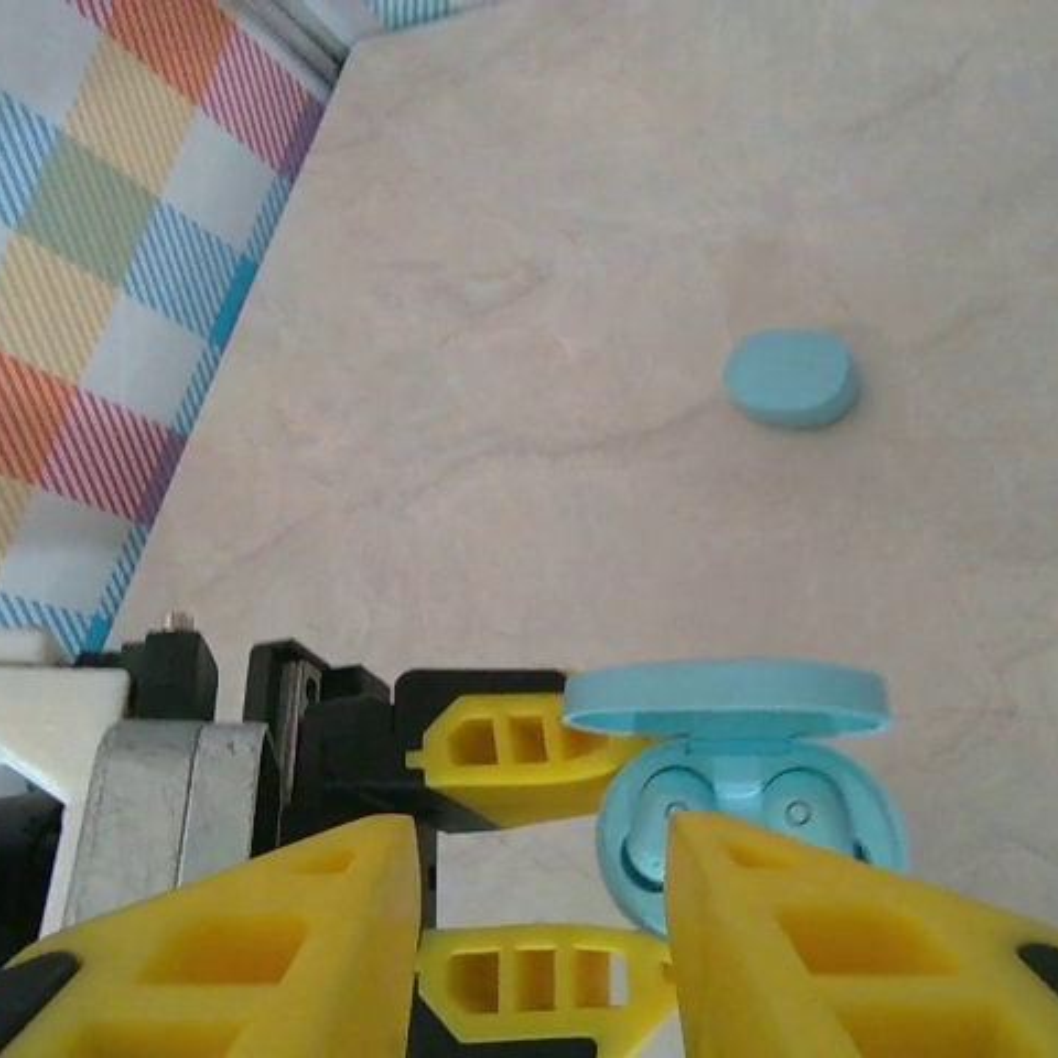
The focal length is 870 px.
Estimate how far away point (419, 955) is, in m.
0.160
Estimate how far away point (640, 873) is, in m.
0.171
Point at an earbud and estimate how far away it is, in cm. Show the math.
Pixel: (675, 792)
Opposite edges: (632, 866), (695, 774)
Size in the image = √((695 − 632)² + (866 − 774)²) = 112 px
Physical size ≈ 2.2 cm
Depth = focal length × physical size / size in the image = 870 × 2.2 / 112 = 17.1 cm
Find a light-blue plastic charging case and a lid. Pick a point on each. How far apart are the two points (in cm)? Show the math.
Light-blue plastic charging case: at (807, 805), depth ≈ 15.8 cm
Lid: at (759, 699), depth ≈ 14.1 cm
Gap across the image ≈ 2.7 cm
Depth gap = 15.8 − 14.1 = 1.7 cm
Distance = √(gap across the image² + depth gap²) = √(2.7² + 1.7²) = 3.2 cm
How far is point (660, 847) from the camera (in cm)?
16.7
